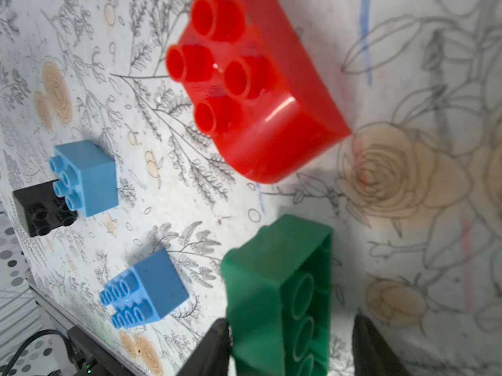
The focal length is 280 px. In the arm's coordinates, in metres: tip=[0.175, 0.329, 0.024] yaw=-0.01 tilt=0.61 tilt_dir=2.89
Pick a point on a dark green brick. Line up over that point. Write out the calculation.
Dark green brick: at (281, 304)
Going straight down, the gripper lands at: (293, 333)
Offset right in the image ≈ 0.006 m (as if seen from straight overhead; perspective puts the point's pixel left of the landing spot)
Offset up in the image ≈ 0.025 m
Image right, in the arm's axes = (cos(yaw), sin(yaw)) = (cos(-0.01), sin(-0.01)) = (1.000, -0.010)
Image up, in the arm's axes = (-sin(yaw), cos(yaw)) = (0.010, 1.000)
Move = offset right · image right + offset up · image up = 0.006 · (1.000, -0.010) + 0.025 · (0.010, 1.000) = (0.006, 0.025) m
Goal = tip + move = (0.175, 0.329) + (0.006, 0.025) = (0.181, 0.354) m
Length of the move = √(0.006² + 0.025²) = 0.026 m
Lined up before the move (within 0.02 m)? 0.026 ≥ 0.02, so no
